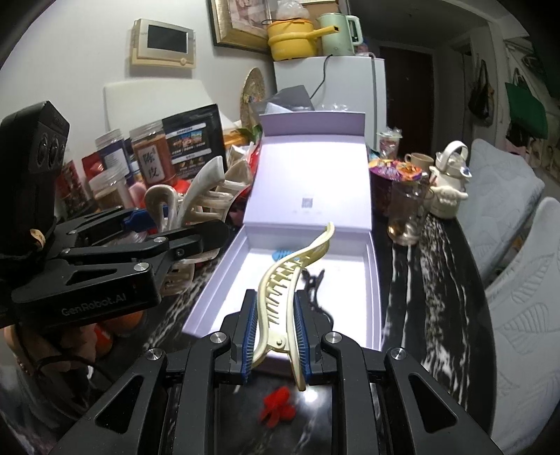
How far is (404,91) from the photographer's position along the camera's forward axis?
7.822 feet

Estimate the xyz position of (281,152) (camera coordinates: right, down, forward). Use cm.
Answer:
(1.2, -17.9, 42.1)

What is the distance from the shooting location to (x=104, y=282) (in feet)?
0.204

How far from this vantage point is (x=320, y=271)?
346mm

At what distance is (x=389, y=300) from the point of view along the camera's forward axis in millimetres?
285

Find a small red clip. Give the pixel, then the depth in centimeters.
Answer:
[278, 407], 17.0 centimeters

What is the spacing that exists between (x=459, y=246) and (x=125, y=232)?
55.9cm

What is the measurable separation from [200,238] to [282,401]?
18.0 cm

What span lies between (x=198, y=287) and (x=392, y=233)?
1.247 feet

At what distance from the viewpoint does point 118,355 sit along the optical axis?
239mm

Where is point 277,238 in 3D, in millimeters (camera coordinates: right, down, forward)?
(2, 0, 381)

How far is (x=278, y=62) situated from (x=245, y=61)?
0.163 meters

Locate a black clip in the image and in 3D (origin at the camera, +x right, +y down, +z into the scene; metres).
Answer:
[316, 279], at (0.064, 0.064, 0.331)

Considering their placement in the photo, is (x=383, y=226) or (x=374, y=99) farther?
(x=374, y=99)

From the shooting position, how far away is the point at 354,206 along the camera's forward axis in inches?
13.61

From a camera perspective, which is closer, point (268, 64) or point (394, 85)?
point (268, 64)

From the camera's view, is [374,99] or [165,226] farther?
[374,99]

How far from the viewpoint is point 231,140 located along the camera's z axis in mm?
579

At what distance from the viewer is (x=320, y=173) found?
15.04 inches

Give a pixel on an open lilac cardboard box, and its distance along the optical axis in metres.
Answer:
(202, 307), 0.264 metres

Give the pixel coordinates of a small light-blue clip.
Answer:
[281,252]
